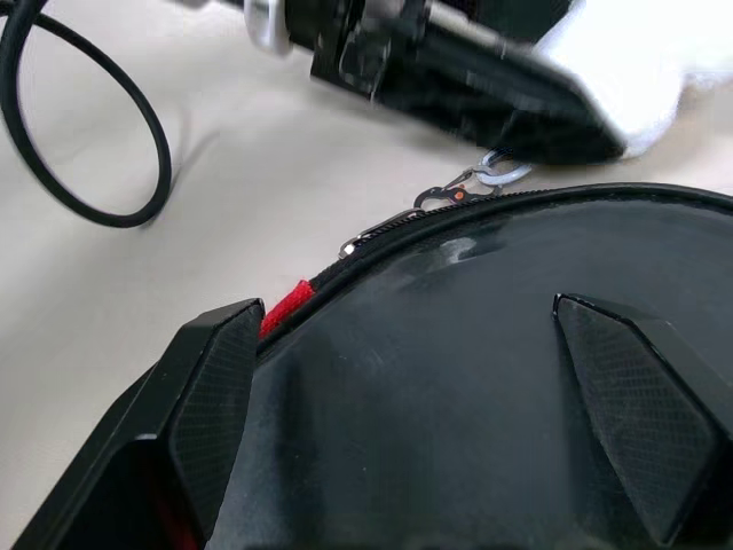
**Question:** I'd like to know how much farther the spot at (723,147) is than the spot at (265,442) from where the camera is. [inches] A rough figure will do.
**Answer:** It's 2 inches deeper.

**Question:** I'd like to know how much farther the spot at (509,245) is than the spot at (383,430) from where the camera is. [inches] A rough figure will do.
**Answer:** It's 1 inch deeper.

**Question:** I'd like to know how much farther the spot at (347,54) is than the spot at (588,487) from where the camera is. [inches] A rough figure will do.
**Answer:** It's 2 inches deeper.

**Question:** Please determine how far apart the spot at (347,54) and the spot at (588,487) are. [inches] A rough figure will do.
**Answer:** They're about 5 inches apart.

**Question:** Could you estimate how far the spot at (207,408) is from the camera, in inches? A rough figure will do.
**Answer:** Its depth is about 3 inches.

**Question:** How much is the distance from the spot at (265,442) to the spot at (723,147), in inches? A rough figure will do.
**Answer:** Roughly 7 inches in a straight line.

